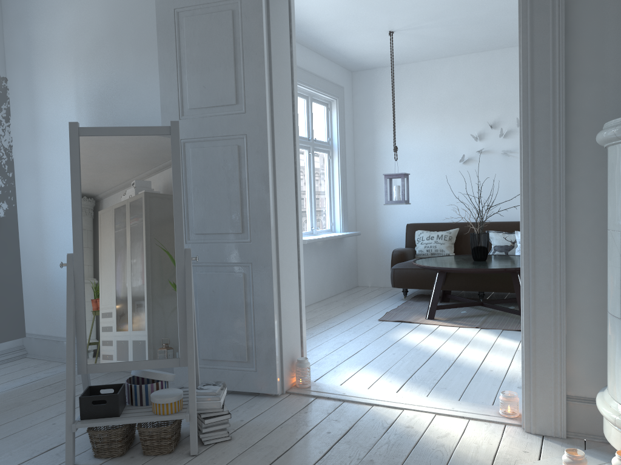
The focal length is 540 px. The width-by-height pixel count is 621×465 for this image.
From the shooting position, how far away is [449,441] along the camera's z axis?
2.41 m

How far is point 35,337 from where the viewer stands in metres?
4.06

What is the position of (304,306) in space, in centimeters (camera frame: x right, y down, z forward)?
(-4, 40, 332)

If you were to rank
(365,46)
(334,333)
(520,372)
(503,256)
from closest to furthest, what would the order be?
(520,372) → (334,333) → (503,256) → (365,46)

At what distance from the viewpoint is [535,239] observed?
240 cm

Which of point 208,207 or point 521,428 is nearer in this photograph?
point 521,428

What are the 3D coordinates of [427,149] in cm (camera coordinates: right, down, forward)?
(144, -114, 662)

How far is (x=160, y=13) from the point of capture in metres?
3.09

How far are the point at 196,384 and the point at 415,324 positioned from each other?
8.45ft

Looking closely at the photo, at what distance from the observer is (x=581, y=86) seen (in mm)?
2319

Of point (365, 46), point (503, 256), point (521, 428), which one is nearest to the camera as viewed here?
point (521, 428)

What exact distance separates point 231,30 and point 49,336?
2633 mm

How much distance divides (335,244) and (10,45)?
389 centimetres

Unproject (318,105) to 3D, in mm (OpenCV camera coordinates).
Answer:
(96, -1604, 6298)

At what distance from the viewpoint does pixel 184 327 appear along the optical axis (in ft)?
8.11

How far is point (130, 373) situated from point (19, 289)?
0.92 m

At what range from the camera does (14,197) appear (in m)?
3.52

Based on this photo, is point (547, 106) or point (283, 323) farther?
point (283, 323)

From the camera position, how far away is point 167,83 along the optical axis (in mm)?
3105

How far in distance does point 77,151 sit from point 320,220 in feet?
13.4

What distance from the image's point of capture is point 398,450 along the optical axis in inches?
91.8

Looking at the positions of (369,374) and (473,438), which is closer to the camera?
(473,438)

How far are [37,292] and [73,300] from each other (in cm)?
194
